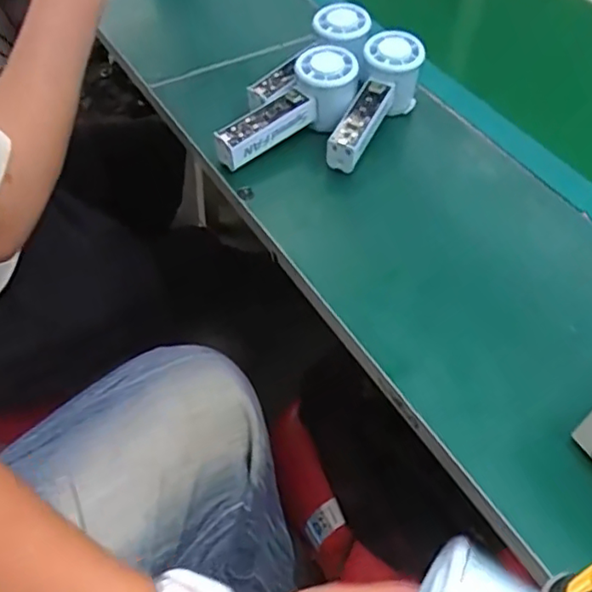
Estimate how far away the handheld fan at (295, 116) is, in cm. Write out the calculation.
Endpoints: (229, 169), (355, 56)
Actual span ≈ 15.9 cm
Span in pixels = √((355 − 229)² + (169 − 56)²) = 169 px
Focal length ≈ 600 px
Depth = focal length × actual span / span in pixels = 600 × 15.9 / 169 = 56.4 cm
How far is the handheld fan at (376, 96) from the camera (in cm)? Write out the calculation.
Endpoints: (405, 31), (348, 174)
Actual span ≈ 14.6 cm
Span in pixels = √((405 − 348)² + (174 − 31)²) = 154 px
Depth = focal length × actual span / span in pixels = 600 × 14.6 / 154 = 56.9 cm
